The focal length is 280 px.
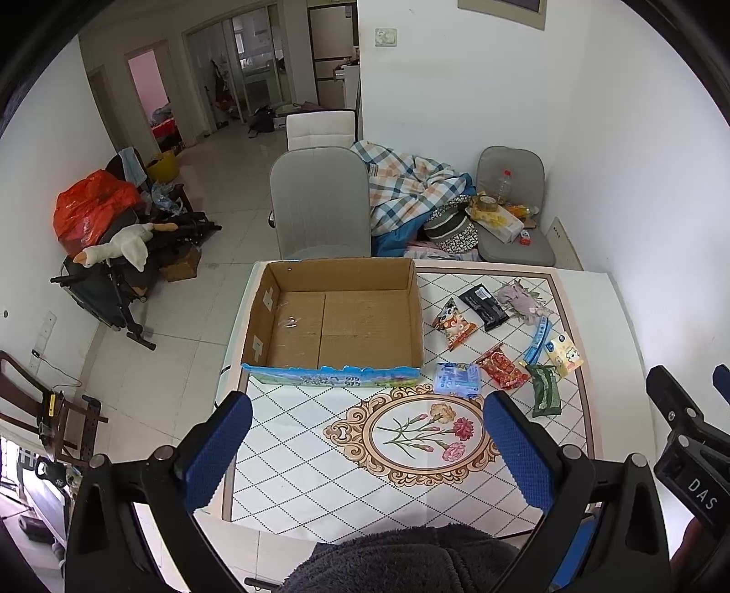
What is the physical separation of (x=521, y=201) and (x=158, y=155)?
3.906 meters

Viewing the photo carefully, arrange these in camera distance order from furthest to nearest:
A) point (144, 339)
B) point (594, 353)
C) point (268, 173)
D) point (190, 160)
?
point (190, 160)
point (268, 173)
point (144, 339)
point (594, 353)

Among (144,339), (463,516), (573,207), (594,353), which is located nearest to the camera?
(463,516)

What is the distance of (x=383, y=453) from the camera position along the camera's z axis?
0.476 m

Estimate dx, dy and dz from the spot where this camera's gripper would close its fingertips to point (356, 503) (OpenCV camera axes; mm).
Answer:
(-19, 317, 293)

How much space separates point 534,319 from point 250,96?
15.280 feet

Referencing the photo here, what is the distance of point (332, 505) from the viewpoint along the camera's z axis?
16.56 inches

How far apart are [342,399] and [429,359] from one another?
0.198 metres

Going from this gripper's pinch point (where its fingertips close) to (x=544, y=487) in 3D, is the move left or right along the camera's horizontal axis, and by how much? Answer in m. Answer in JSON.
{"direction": "right", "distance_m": 0.056}

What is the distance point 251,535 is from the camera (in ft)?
2.718

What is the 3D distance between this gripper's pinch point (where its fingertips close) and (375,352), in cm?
45.2

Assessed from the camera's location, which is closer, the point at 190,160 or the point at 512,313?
the point at 512,313

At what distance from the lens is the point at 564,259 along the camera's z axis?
3.376 feet

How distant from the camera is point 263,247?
1787 mm

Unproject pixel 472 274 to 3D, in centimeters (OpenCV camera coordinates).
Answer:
(27.7, -9.4, 69.5)

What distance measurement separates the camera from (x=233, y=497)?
16.48 inches

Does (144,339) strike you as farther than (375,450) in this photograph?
Yes

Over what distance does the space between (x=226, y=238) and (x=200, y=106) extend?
3199 mm

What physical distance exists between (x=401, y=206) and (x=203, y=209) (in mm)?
1986

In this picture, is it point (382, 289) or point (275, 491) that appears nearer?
point (275, 491)

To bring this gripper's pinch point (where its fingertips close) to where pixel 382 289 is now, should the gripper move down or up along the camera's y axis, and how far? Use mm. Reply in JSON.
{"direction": "up", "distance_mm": 85}

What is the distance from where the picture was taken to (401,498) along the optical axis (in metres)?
0.426

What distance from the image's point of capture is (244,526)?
38.6cm

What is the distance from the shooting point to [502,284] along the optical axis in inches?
26.60

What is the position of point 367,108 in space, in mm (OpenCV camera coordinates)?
(6, -901, 1011)

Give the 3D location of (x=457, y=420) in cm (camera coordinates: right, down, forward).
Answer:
(17.9, 21.6, 50.1)

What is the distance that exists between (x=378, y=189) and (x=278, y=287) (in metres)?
0.695
